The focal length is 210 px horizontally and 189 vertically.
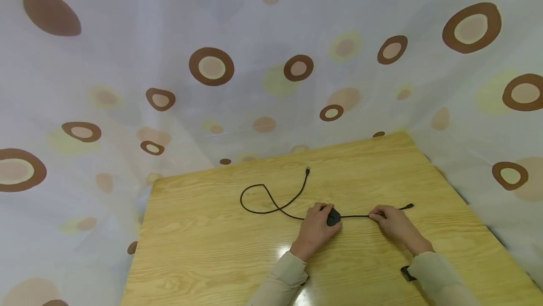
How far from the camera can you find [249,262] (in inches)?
22.61

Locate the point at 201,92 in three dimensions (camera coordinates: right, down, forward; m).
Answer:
(-0.166, -0.173, 0.536)

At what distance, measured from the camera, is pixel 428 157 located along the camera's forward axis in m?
0.68

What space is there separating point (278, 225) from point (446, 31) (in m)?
0.67

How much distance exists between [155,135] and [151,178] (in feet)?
0.86

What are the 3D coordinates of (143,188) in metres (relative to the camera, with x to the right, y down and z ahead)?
(-0.454, 0.141, 0.776)

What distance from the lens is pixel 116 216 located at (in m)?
0.64

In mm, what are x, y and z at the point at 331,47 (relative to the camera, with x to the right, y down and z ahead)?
(149, -273, 486)

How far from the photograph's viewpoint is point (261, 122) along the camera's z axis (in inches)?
25.87

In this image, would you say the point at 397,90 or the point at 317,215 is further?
the point at 397,90

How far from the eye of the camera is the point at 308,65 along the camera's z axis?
512 mm

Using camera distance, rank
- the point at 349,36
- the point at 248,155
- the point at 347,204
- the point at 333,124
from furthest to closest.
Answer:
the point at 248,155, the point at 333,124, the point at 347,204, the point at 349,36

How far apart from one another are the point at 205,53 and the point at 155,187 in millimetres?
603

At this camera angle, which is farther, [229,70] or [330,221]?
[330,221]

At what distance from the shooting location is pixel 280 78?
0.54 m

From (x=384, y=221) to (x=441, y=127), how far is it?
34.3 cm

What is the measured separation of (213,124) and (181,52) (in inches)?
9.16

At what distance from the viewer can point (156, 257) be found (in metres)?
0.64

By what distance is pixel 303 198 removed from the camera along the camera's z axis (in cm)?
67.1

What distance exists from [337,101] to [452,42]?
0.28 metres

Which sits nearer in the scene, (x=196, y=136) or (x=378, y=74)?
(x=378, y=74)

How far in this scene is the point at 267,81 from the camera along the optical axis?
535 millimetres

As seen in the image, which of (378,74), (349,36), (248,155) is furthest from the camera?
(248,155)
